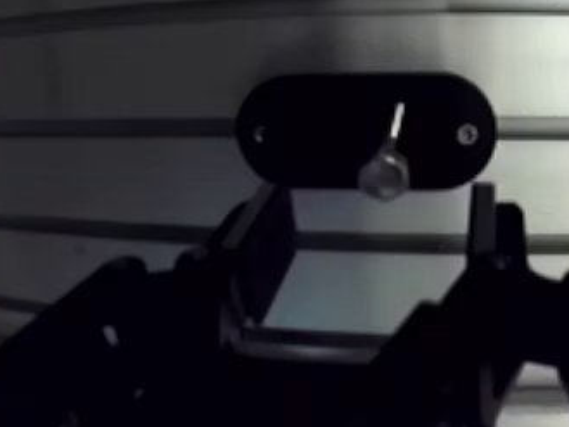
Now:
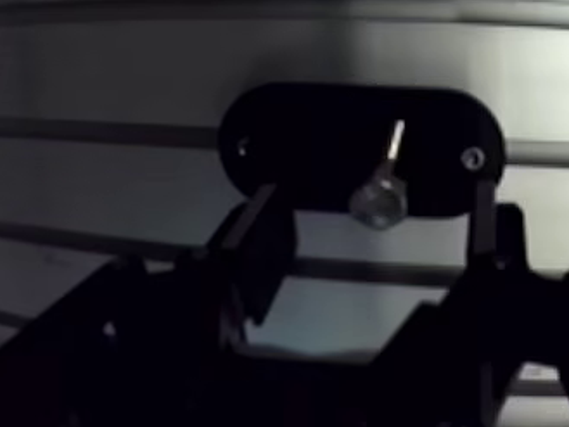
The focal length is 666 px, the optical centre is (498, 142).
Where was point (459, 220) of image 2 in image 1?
[459, 190]
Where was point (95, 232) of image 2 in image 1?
[123, 221]
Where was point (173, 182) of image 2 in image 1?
[195, 170]
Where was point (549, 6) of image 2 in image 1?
out of view
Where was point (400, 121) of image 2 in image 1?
[400, 104]
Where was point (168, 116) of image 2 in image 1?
[188, 110]
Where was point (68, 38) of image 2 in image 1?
[90, 43]
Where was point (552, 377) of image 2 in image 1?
hidden
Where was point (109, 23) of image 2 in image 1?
[129, 27]
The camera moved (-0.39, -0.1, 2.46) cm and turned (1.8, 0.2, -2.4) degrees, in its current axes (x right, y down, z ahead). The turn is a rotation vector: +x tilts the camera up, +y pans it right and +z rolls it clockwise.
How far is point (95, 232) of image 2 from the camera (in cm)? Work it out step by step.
In image 1: (123, 221)
Lens distortion: too large to triangulate
Depth ≈ 24.7 cm
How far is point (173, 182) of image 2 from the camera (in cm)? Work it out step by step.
In image 1: (195, 170)
Lens distortion: too large to triangulate
Depth ≈ 24.1 cm
